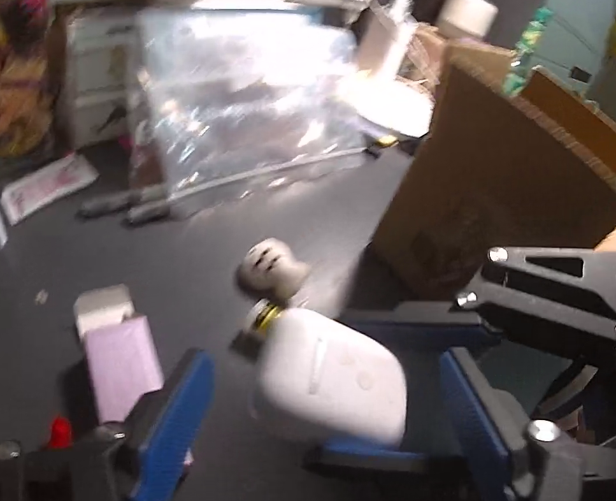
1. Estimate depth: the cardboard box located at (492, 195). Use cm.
22.3
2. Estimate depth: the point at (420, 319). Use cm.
12.9
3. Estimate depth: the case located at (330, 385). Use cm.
10.7
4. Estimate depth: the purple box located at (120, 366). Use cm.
18.1
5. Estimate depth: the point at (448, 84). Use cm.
20.7
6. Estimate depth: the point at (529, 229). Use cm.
20.9
